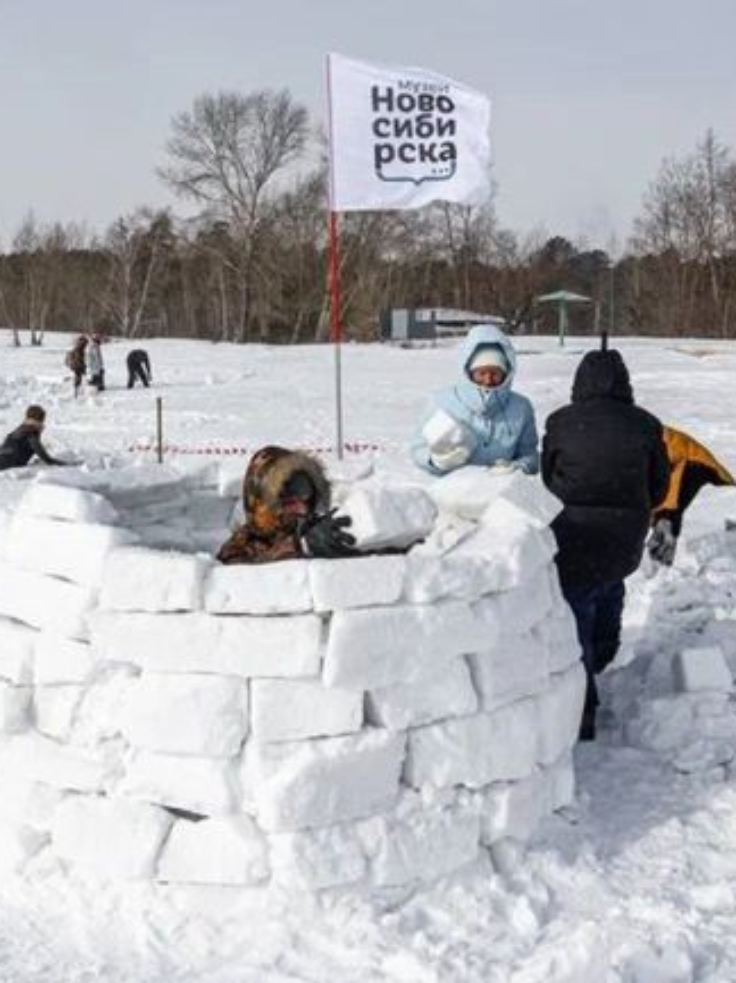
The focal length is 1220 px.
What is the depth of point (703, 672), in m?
4.754
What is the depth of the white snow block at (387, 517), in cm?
394.5
